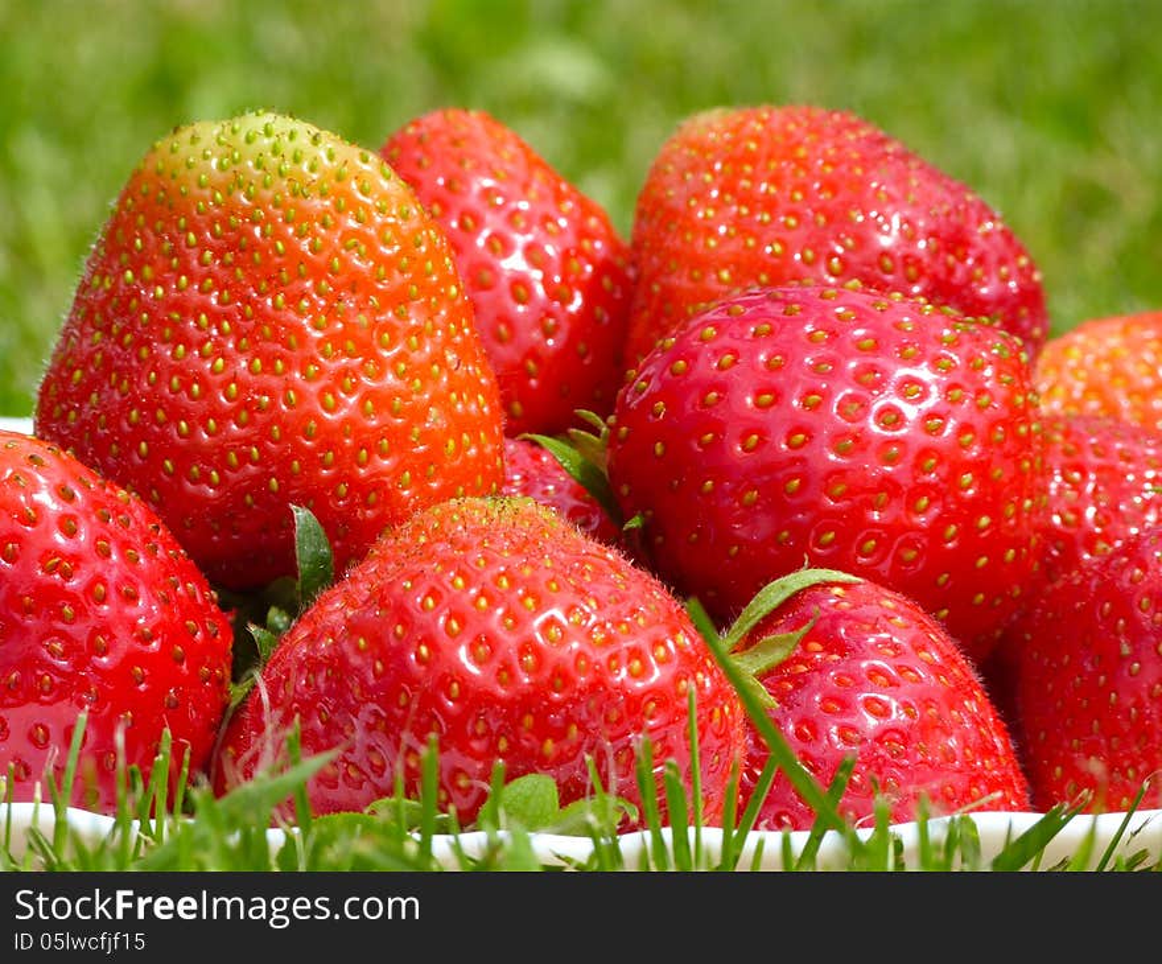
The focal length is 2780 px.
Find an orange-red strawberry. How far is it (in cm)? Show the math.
Pixel: (490, 668)
Opposite edges: (260, 676), (712, 660)
Apparent span = sqrt((712 - 260)**2 + (676 - 660)**2) = 452 px
Actual span ~ 3.9 cm
Distance = focal length * actual span / apparent span = 2780 * 3.9 / 452 = 24.0 cm
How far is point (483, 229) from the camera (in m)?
0.309
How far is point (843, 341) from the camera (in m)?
0.272
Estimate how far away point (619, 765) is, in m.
0.238
